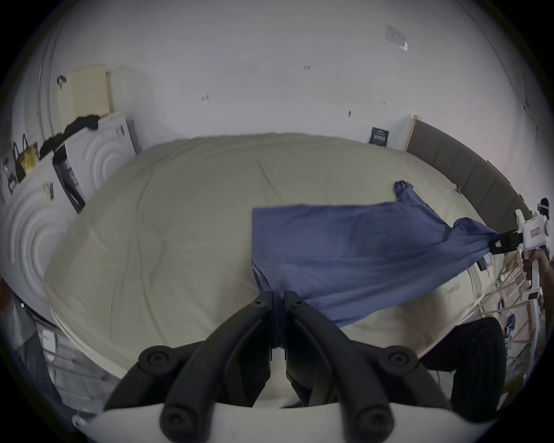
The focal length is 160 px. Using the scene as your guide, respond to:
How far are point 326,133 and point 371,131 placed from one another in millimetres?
384

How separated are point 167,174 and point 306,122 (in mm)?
909

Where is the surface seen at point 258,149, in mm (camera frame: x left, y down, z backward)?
(85, -323, -682)

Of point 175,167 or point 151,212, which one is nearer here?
point 151,212

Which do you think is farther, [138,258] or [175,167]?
[175,167]

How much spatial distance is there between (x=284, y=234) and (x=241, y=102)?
3.182 ft

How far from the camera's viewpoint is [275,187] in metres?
0.458

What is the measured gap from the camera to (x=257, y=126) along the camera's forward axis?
968mm

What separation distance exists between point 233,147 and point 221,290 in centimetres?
66.1

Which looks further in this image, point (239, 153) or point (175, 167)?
point (239, 153)

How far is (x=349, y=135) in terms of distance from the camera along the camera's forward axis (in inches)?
40.80

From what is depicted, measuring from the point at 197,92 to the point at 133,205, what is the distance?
2.833 ft

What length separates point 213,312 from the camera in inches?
8.64

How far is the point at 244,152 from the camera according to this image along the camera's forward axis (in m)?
0.654

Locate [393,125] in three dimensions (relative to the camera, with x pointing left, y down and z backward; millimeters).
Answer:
(-937, -783, -945)

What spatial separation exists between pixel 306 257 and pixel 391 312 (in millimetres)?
192

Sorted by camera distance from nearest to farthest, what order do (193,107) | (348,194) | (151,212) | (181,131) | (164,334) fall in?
(164,334) < (151,212) < (348,194) < (193,107) < (181,131)

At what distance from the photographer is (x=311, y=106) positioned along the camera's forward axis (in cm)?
88.9

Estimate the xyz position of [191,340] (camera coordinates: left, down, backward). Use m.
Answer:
(0.130, 0.178, -0.182)

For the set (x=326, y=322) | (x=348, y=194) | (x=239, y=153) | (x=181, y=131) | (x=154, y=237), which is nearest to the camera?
(x=326, y=322)

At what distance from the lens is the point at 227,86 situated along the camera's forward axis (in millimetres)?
760

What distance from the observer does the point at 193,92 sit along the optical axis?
741 mm

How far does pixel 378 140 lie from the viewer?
1045 mm
